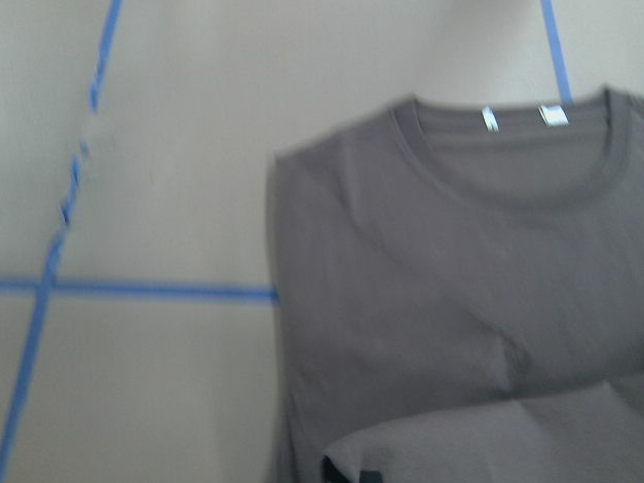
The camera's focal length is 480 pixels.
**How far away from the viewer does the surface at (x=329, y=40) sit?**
Roughly 0.428 metres.

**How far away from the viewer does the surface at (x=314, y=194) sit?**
Roughly 0.370 metres.

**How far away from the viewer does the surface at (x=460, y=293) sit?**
Roughly 0.340 metres.

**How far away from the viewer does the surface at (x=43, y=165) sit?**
Roughly 0.374 metres.

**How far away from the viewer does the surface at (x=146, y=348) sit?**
Roughly 0.323 metres.

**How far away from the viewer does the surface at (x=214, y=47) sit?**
Roughly 0.422 metres.

